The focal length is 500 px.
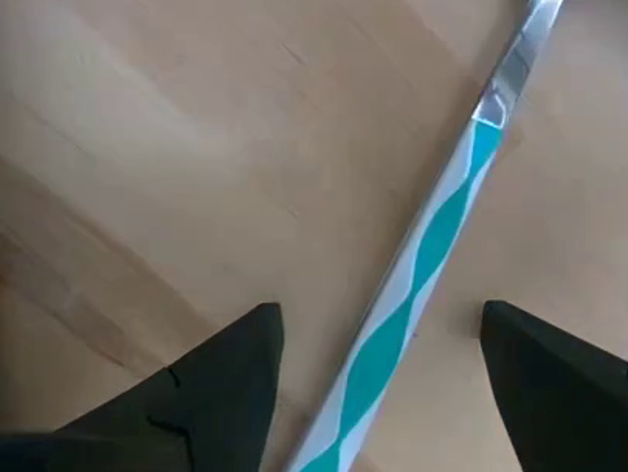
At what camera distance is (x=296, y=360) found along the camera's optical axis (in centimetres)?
10.8

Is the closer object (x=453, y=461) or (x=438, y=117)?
(x=438, y=117)

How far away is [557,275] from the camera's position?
103 mm

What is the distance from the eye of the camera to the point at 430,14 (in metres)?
0.090

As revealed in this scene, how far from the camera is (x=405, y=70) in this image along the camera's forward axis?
93mm

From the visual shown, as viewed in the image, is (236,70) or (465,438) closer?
(236,70)

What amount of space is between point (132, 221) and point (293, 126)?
0.037 m

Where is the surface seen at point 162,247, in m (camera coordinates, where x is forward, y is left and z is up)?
(0.102, 0.030, -0.002)

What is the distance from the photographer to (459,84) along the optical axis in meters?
0.093

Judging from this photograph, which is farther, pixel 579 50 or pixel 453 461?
pixel 453 461

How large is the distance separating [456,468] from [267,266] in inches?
2.59

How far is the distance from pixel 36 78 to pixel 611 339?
12.7cm

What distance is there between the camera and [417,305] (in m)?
0.104

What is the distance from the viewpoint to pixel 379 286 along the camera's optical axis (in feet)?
0.340

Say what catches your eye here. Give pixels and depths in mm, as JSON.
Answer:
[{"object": "striped teal fork handle", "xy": [425, 261], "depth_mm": 101}]

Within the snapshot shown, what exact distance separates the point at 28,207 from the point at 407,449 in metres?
0.095

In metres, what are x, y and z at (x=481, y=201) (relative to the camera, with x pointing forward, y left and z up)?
(0.099, -0.033, 0.007)

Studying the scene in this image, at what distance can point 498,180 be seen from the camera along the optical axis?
9.8 centimetres
